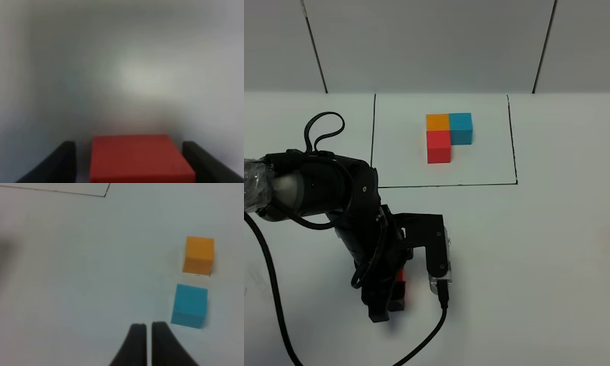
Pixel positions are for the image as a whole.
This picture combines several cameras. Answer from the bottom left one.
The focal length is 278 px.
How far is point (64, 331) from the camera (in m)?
0.369
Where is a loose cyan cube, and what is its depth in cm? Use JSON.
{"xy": [189, 305], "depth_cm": 35.2}
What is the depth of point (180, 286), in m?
0.367
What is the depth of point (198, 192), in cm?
52.7
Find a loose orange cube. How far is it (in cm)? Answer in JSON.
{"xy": [199, 253], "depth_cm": 39.6}
